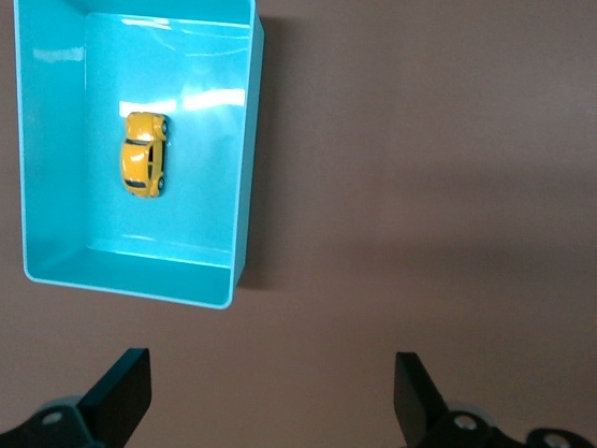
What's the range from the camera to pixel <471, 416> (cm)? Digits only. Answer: 10.7
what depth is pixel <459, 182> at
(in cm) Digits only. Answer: 49.1
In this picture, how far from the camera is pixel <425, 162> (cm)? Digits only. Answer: 49.0
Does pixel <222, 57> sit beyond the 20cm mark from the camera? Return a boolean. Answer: True
